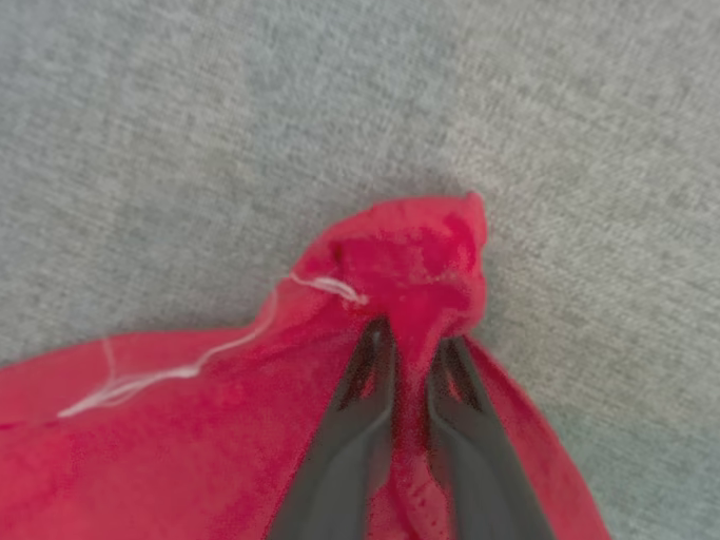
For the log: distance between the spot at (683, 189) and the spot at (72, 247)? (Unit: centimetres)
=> 10.7 cm
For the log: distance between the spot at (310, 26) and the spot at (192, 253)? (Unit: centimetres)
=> 4.3 cm
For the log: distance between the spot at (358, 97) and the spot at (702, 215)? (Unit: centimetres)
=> 6.3 cm
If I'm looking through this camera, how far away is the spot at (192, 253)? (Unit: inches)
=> 3.7 in
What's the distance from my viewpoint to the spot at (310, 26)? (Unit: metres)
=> 0.083 m
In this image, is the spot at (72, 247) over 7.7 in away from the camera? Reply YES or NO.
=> NO
